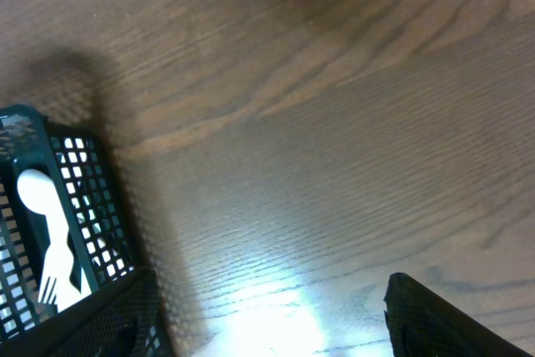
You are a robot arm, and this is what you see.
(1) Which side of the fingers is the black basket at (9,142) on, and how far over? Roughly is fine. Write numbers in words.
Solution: Twenty-three centimetres left
